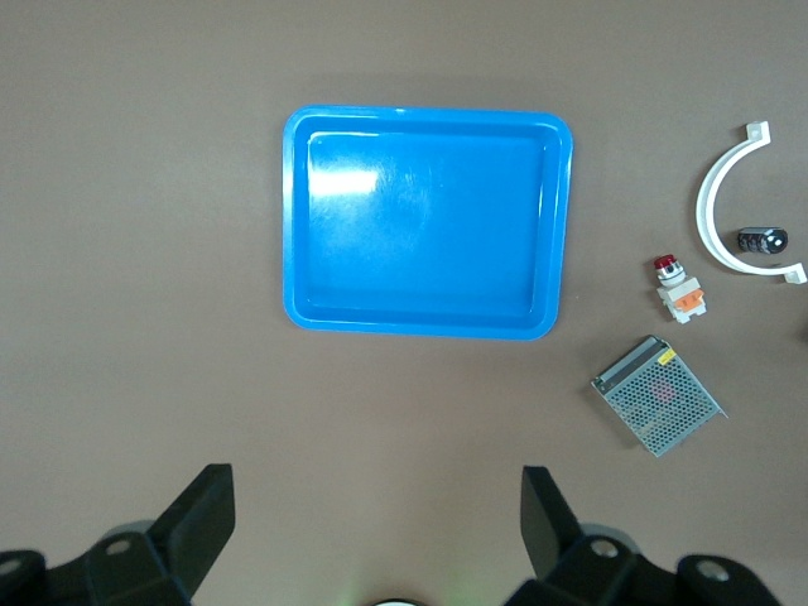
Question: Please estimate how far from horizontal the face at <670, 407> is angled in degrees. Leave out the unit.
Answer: 8

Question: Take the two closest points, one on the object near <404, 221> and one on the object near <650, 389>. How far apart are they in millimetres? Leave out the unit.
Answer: 95

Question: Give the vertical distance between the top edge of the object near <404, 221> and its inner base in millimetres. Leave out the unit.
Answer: 28

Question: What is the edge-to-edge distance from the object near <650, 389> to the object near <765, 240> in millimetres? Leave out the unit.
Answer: 142

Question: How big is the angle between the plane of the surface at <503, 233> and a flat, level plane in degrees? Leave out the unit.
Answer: 0

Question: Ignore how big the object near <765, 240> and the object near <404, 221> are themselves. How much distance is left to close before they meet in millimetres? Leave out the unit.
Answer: 213

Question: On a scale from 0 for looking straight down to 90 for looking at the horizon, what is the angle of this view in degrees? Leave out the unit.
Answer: 10

